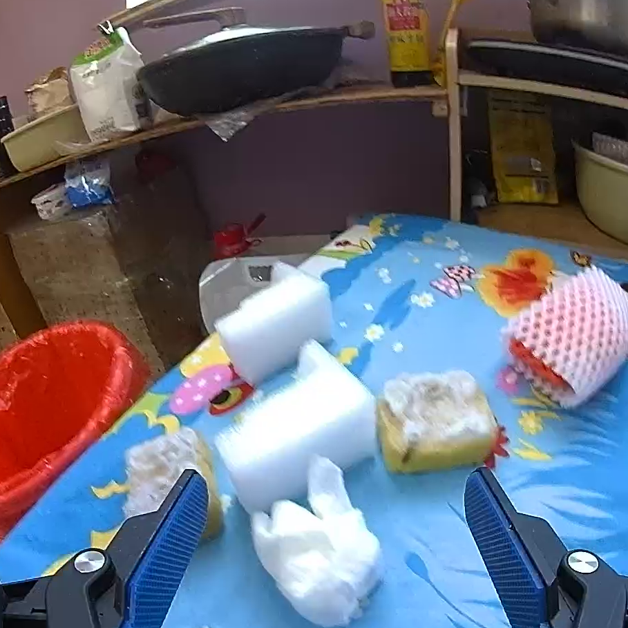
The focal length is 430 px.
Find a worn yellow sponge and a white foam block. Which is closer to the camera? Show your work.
Worn yellow sponge: at (435, 423), depth ≈ 22.8 cm
White foam block: at (289, 314), depth ≈ 29.4 cm
Compare the depths: 22.8 < 29.4
Closer to the camera: worn yellow sponge
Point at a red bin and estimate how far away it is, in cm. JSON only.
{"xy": [40, 403], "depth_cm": 44.4}
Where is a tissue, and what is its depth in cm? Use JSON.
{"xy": [324, 559], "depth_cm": 16.3}
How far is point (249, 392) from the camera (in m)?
0.301
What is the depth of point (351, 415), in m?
0.215
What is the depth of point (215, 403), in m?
0.296
